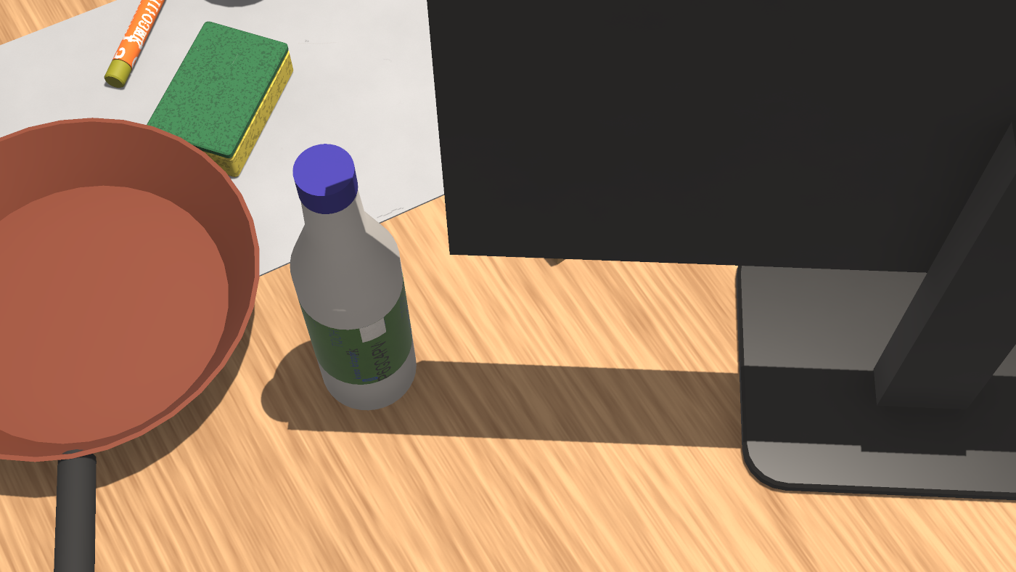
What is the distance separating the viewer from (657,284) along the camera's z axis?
35.25 inches

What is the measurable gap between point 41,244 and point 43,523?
191mm

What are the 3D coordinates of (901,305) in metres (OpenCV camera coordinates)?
(0.252, 0.012, 0.876)

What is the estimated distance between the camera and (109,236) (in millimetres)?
908

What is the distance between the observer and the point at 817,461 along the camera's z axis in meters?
0.827

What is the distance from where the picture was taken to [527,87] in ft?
2.012

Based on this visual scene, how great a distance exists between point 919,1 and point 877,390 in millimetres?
349

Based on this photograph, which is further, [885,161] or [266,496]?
[266,496]

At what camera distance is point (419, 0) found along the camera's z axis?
1.004 metres

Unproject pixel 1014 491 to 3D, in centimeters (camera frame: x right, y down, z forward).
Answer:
(30.2, 12.3, 81.7)

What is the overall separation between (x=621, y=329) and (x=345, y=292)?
22.4 centimetres

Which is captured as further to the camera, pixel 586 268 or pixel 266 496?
pixel 586 268

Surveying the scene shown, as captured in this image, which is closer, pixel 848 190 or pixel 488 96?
pixel 488 96

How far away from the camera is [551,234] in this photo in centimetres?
72.9

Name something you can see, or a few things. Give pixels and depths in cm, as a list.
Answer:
- bottle (350, 286): 72.2 cm

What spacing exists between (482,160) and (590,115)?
0.065 meters

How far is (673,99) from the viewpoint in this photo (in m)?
0.616

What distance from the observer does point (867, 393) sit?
84.8cm
